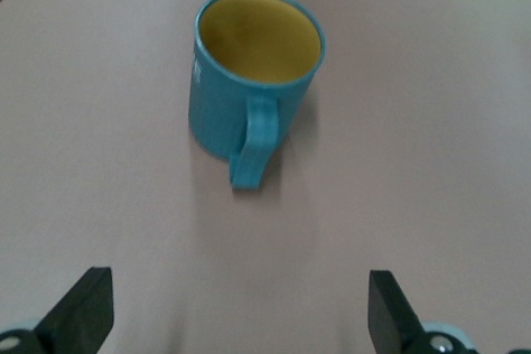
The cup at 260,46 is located 17.7 centimetres from the end effector's fingertips.
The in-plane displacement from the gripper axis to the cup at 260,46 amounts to 0.3 centimetres to the right and 9.6 centimetres up.
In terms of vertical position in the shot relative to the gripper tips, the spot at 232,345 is further down.
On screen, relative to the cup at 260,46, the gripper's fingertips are lower.
